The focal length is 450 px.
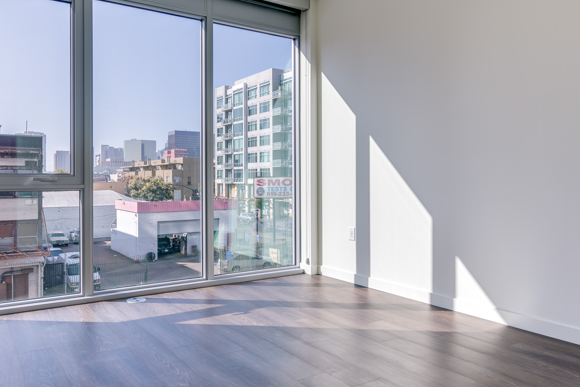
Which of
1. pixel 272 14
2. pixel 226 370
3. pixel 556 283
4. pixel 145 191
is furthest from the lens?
pixel 272 14

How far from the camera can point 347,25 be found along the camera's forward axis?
4057 millimetres

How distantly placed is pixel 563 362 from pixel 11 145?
3531mm

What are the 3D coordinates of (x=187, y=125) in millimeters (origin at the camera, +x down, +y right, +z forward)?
(-579, -871, 3742)

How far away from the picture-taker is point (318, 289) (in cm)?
385

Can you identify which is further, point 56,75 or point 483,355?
point 56,75

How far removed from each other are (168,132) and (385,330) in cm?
220

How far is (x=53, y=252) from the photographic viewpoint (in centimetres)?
311

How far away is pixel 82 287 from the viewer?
3.22 metres

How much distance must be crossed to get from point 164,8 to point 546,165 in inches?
116

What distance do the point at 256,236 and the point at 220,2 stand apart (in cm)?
213

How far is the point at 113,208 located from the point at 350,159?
2060mm

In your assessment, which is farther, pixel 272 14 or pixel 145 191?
pixel 272 14

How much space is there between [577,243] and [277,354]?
1790 mm

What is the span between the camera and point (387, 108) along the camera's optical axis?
12.2 ft

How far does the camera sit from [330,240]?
433cm

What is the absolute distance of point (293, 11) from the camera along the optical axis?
4381mm

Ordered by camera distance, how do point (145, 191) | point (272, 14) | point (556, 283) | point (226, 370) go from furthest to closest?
point (272, 14)
point (145, 191)
point (556, 283)
point (226, 370)

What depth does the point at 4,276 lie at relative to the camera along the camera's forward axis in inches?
115

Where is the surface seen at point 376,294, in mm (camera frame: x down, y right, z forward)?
(806, 684, 3757)

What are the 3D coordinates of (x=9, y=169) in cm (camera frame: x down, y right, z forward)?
(-17, -194, 292)

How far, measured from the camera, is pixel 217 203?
393cm
